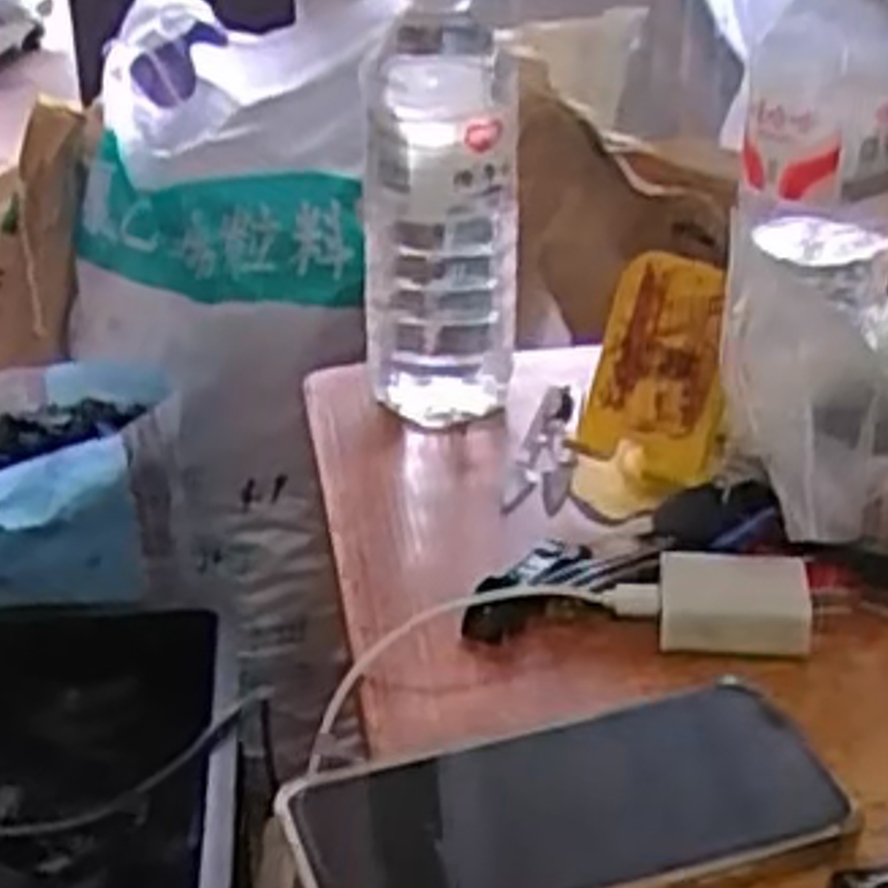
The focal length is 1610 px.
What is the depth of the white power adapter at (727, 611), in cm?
58.4
